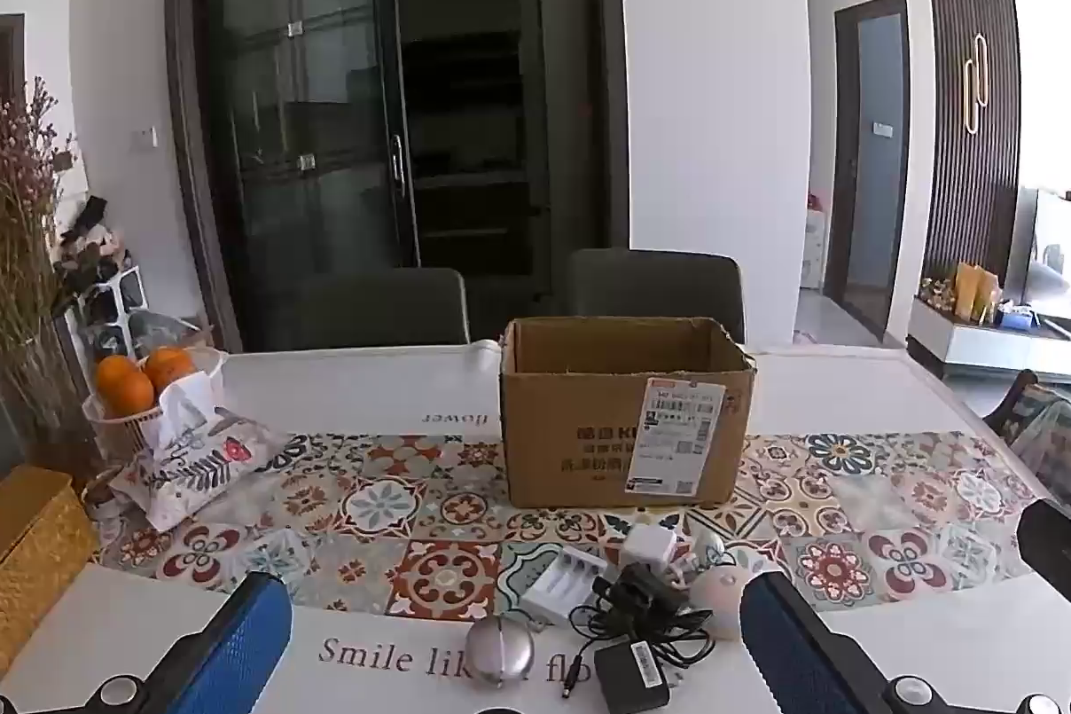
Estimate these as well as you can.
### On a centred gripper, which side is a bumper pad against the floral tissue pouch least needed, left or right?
right

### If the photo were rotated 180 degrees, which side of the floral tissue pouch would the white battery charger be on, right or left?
left

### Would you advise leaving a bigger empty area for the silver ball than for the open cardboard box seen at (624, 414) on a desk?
no

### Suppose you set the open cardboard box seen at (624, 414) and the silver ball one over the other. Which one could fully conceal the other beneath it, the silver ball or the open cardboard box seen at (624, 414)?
the open cardboard box

